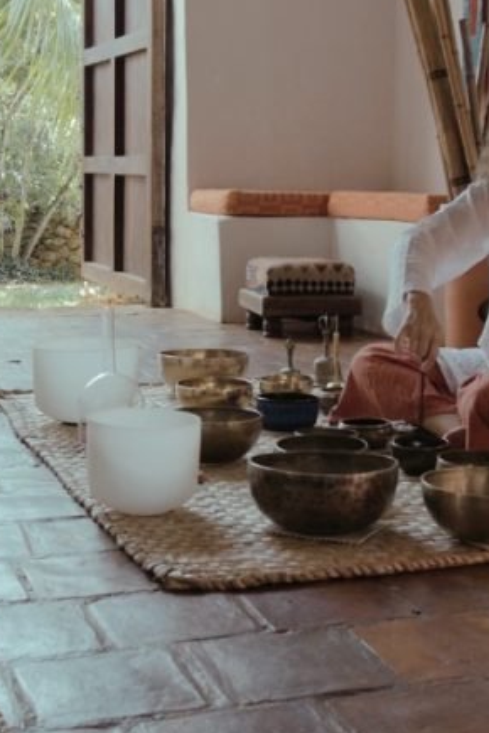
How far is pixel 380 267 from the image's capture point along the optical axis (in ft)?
16.5

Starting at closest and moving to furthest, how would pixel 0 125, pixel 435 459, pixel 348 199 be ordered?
pixel 435 459 < pixel 348 199 < pixel 0 125

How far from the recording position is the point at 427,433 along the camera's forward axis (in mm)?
2593

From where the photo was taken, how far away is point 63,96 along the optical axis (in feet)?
29.2

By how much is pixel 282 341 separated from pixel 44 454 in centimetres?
222

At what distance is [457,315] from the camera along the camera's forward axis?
3.52 m

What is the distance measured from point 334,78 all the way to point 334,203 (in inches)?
27.3

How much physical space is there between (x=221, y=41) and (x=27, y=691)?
4.46 meters

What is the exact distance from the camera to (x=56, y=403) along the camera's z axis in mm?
2845

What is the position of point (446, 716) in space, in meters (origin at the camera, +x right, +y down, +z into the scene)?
(0.22, 0.38, 1.39)

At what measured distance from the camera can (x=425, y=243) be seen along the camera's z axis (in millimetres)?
2675

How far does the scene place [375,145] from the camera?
19.1 ft

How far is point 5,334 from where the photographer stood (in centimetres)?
467

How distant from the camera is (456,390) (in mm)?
2810

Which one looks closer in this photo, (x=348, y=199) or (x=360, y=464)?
(x=360, y=464)

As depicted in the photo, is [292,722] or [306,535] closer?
[292,722]

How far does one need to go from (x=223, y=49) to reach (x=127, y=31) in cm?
73

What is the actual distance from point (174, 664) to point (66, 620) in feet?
0.69

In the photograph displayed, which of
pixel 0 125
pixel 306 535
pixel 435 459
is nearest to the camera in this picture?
pixel 306 535

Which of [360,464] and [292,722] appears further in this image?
[360,464]

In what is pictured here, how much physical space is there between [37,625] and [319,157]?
4356 mm

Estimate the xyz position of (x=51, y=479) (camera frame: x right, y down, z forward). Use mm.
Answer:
(-366, 214, 2432)

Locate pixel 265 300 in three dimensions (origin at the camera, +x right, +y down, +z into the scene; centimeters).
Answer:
(8, -25, 483)
